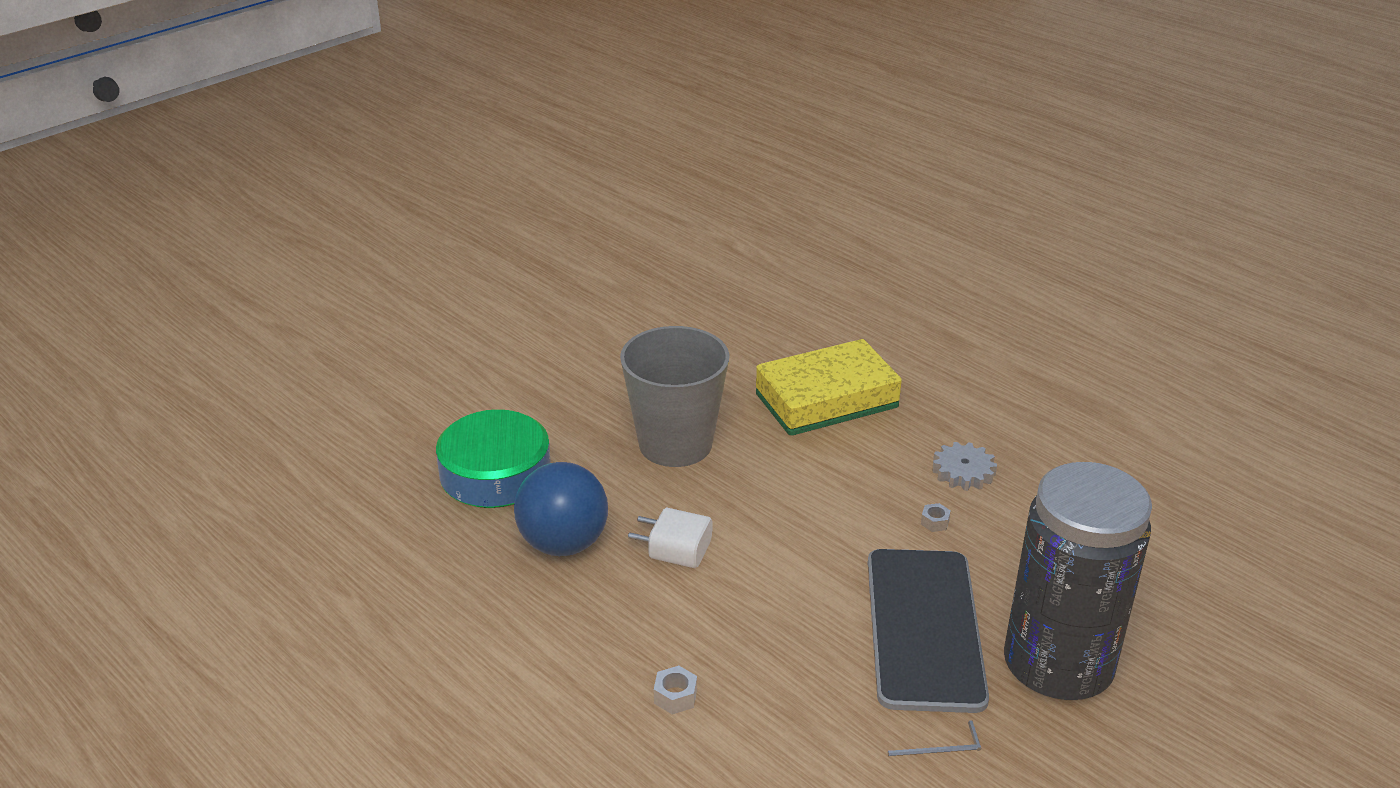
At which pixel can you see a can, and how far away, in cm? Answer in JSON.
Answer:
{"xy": [490, 456], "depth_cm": 104.6}

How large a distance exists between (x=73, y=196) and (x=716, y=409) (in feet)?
2.590

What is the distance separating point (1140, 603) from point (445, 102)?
1.025m

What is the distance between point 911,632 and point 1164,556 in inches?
8.30

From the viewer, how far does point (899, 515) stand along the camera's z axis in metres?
1.046

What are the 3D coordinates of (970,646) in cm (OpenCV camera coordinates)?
(17.8, 16.6, 92.7)

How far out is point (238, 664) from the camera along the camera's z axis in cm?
92.3

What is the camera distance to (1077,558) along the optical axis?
0.826m

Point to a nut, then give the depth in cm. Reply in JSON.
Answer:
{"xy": [939, 519], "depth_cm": 102.7}

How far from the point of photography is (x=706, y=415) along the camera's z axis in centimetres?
106.6

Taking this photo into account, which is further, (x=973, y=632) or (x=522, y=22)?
(x=522, y=22)

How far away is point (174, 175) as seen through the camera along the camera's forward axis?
149.1 centimetres

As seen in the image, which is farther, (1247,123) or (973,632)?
(1247,123)

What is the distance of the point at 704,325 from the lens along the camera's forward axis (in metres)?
1.257

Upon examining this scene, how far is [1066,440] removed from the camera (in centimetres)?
112.1

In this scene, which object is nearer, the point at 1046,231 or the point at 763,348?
the point at 763,348

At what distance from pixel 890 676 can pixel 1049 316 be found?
484 millimetres

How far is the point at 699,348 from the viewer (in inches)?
43.29

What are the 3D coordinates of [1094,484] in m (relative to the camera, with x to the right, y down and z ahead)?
(0.238, 0.055, 0.847)
